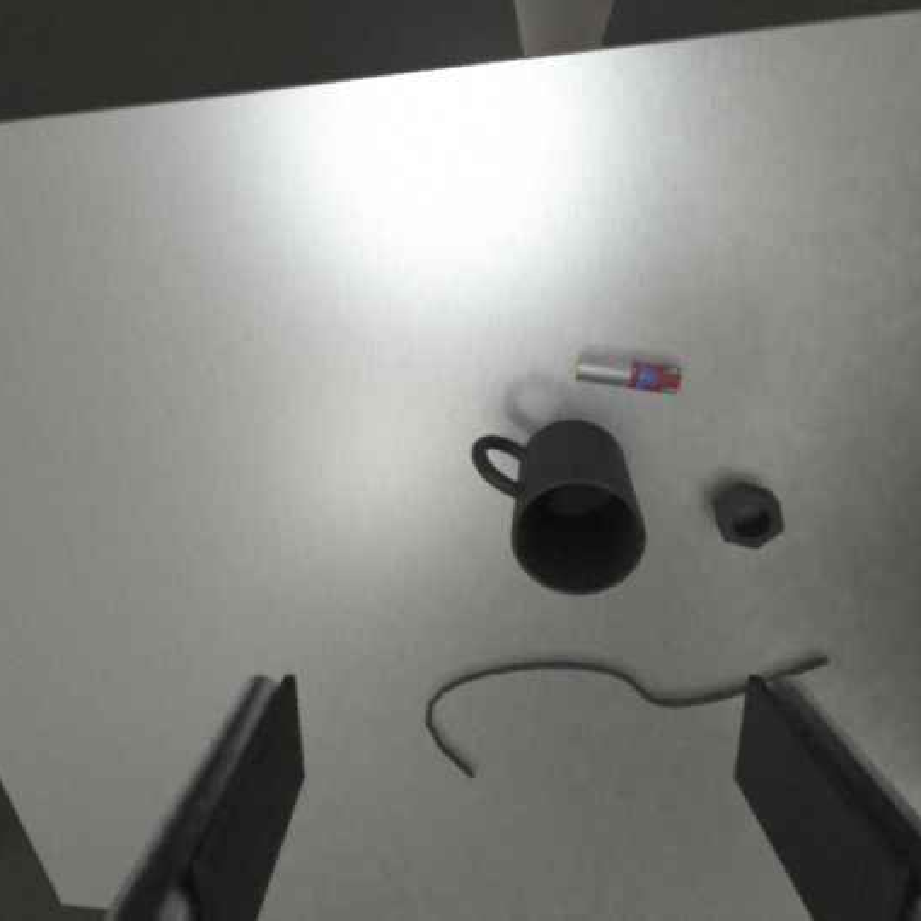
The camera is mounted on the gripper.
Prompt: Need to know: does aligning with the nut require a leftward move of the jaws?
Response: No

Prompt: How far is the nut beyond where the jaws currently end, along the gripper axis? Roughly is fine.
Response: 12 inches

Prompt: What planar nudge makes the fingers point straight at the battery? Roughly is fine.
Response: Right 4 inches / up 1 inch

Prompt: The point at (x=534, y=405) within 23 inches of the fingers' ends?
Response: Yes

